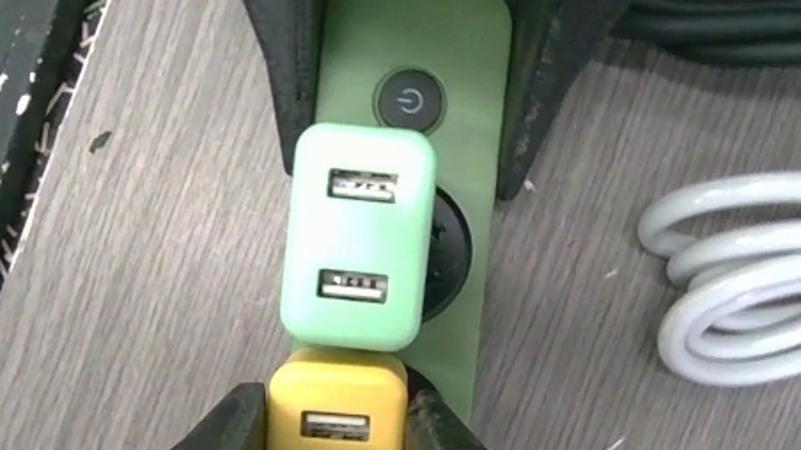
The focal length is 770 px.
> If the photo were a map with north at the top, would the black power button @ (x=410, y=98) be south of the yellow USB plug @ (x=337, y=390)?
no
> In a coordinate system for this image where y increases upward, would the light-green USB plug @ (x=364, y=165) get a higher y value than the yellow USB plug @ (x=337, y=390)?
yes
